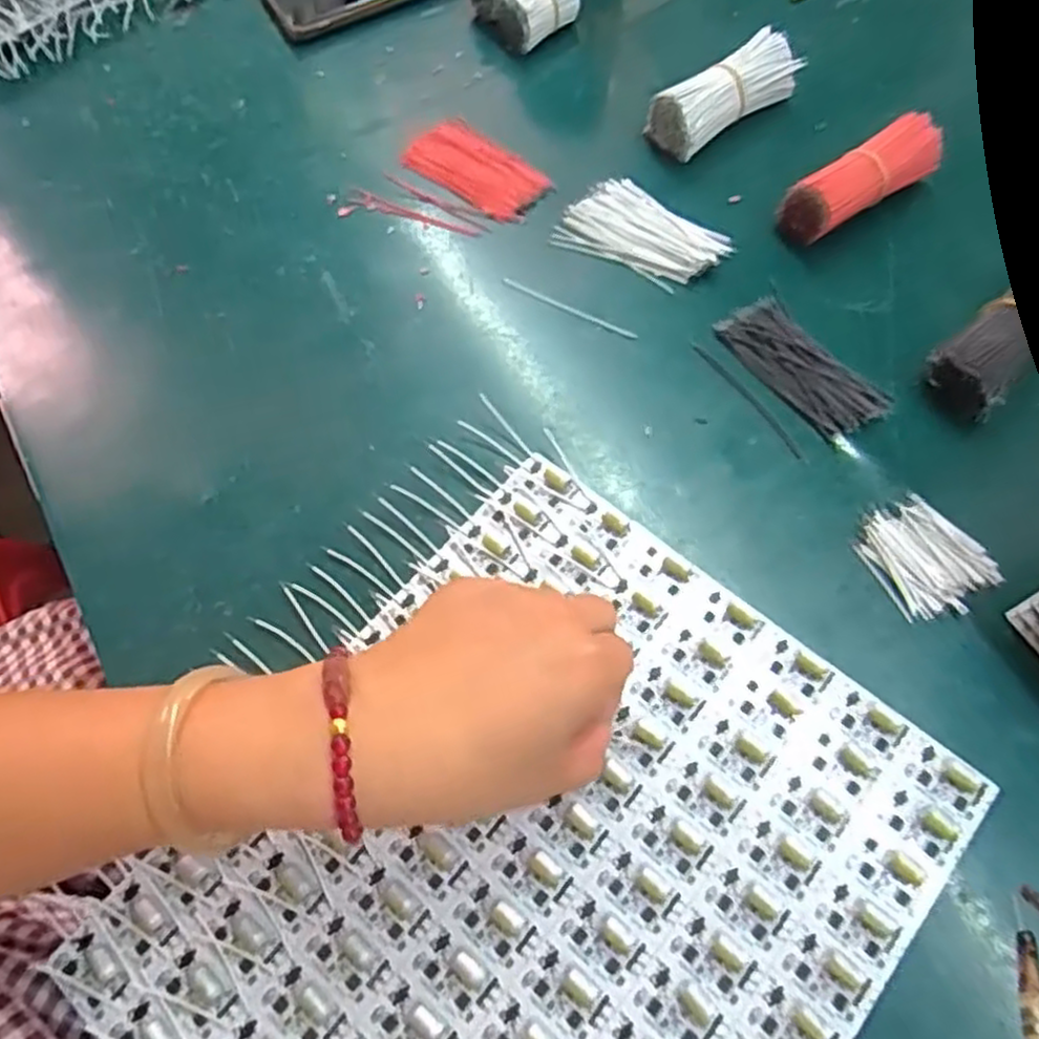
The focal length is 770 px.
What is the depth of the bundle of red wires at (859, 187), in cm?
42.6
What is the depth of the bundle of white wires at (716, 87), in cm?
45.5
